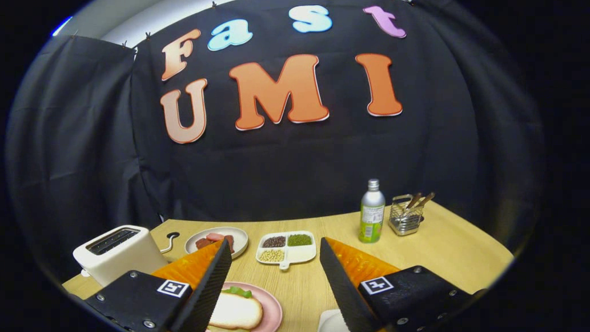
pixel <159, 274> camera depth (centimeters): 7
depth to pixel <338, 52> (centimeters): 63
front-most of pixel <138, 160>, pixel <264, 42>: pixel <264, 42>
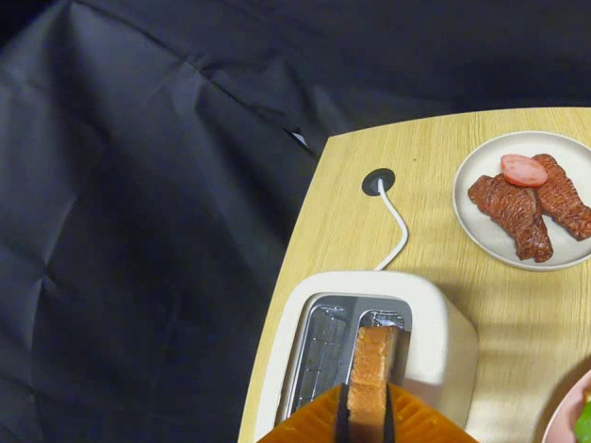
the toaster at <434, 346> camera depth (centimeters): 13
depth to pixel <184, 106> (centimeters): 68
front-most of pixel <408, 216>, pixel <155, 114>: pixel <408, 216>
